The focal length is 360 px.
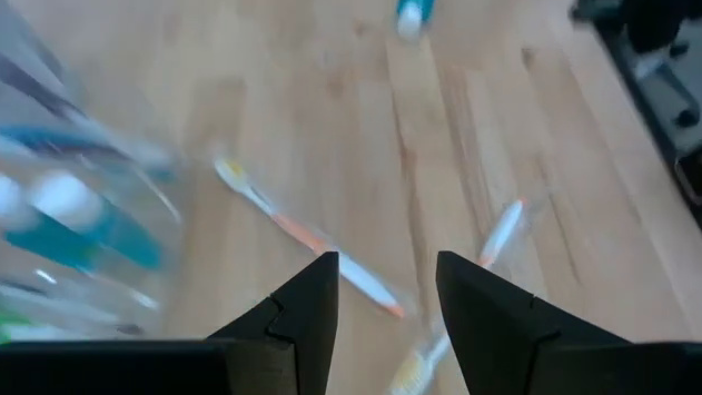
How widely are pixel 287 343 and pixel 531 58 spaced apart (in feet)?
1.272

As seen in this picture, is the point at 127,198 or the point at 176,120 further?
the point at 176,120

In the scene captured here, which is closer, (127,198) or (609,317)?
(609,317)

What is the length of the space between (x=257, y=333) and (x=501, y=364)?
4.6 centimetres

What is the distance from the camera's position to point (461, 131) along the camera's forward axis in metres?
0.311

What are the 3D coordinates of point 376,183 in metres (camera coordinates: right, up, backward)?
(0.020, 0.011, -0.286)

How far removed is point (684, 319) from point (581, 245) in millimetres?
76

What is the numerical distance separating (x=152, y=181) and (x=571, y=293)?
0.320m

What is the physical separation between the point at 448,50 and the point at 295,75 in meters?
0.154

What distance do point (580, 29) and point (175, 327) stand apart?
18.29 inches

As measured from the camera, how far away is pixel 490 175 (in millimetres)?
291

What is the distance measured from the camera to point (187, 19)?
0.372 metres

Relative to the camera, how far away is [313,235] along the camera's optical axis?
0.264 meters

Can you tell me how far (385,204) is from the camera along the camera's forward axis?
0.910 feet

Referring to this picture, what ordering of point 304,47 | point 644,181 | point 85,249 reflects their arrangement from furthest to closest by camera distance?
point 304,47
point 644,181
point 85,249

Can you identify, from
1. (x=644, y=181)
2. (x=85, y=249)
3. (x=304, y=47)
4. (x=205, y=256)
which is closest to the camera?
(x=85, y=249)

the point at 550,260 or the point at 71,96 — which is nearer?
the point at 550,260

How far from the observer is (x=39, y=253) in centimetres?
20.4

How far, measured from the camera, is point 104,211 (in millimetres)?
192

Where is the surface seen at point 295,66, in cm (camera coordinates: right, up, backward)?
(-5.3, 12.5, -34.4)

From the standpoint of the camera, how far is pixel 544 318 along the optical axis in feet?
0.210

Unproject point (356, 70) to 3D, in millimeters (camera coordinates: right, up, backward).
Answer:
(5, 120, -343)

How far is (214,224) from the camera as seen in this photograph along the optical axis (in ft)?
0.873
